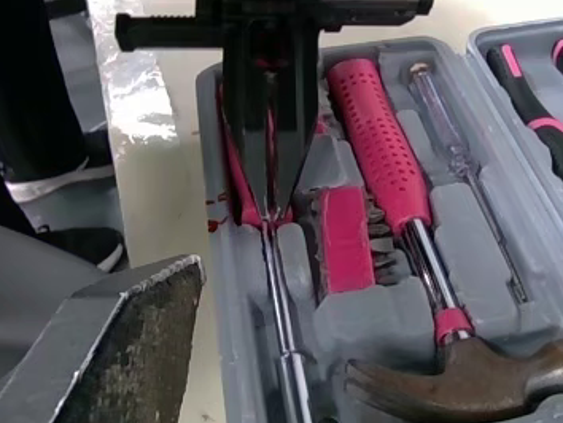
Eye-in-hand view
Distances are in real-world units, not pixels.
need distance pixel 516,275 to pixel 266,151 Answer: 3.9 in
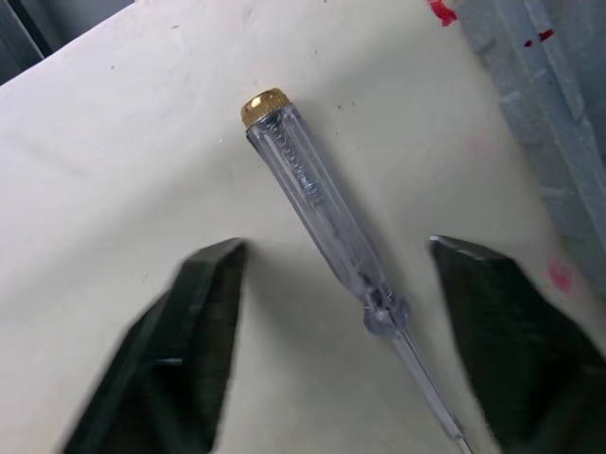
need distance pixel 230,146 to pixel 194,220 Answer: 0.9 in
